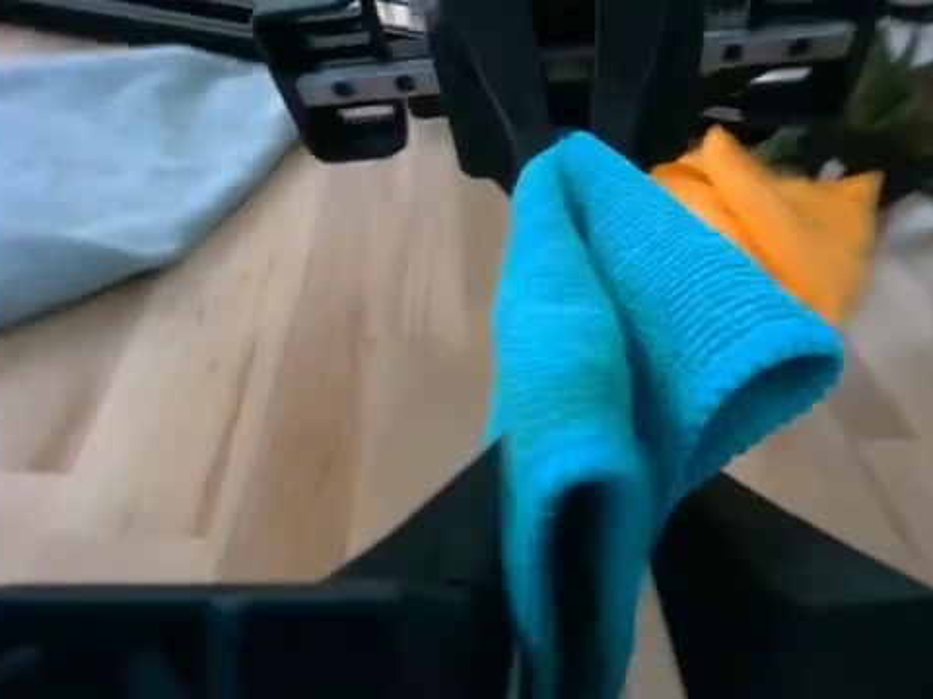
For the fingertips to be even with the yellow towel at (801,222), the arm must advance 29 cm.
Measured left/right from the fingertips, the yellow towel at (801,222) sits 15 cm to the right.
